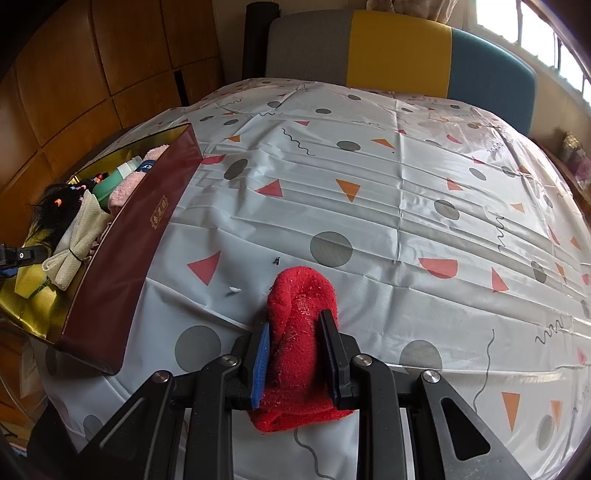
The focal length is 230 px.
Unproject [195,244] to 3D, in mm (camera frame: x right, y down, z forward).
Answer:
(-78, -11, 169)

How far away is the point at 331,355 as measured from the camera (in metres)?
0.082

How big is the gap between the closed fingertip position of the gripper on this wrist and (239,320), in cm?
3.4

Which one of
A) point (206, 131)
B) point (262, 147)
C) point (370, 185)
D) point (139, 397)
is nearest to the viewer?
point (139, 397)

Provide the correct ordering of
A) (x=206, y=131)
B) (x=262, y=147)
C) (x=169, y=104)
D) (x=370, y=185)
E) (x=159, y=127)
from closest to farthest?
(x=370, y=185)
(x=262, y=147)
(x=206, y=131)
(x=159, y=127)
(x=169, y=104)

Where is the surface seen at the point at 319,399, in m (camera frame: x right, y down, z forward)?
(0.011, 0.061, 0.084)

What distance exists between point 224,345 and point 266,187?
5.77 inches

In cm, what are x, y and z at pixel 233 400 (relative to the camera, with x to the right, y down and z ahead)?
(-2.0, 4.8, 6.3)

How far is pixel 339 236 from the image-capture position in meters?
0.171

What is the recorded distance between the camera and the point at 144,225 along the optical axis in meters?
0.151

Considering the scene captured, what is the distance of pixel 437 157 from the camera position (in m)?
0.256

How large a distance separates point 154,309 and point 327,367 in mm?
124

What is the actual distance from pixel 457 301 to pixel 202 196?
24.2 centimetres

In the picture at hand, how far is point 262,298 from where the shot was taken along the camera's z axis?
14.1 cm

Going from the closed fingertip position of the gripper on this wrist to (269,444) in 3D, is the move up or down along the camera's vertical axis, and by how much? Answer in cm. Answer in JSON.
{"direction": "down", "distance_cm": 6.1}

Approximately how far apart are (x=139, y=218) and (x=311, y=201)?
0.474ft

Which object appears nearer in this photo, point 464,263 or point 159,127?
point 464,263

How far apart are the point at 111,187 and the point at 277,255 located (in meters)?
0.218

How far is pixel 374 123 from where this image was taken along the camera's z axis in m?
0.333

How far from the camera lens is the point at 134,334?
0.405ft

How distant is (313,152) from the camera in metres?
0.249

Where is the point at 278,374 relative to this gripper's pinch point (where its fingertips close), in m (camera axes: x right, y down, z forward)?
(-0.008, 0.014, -0.041)

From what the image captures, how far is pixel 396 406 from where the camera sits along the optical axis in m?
0.052

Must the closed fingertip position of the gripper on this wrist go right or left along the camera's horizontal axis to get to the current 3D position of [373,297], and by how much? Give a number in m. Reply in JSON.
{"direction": "right", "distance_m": 0.051}

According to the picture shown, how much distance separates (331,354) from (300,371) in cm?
1.8

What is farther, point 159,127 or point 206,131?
point 159,127

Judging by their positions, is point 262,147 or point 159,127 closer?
point 262,147
